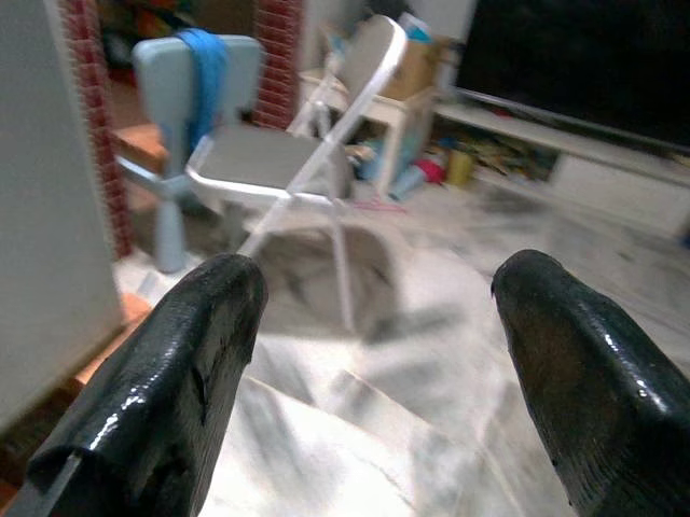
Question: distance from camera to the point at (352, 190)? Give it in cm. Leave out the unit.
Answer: 99.5

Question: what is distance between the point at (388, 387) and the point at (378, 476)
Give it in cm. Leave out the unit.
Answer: 21.3

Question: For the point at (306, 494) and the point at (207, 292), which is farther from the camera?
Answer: point at (306, 494)

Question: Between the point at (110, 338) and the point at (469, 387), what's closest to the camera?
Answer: point at (110, 338)

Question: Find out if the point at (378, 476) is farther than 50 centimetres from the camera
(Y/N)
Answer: Y

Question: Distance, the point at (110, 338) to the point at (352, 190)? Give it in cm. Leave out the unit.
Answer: 57.2

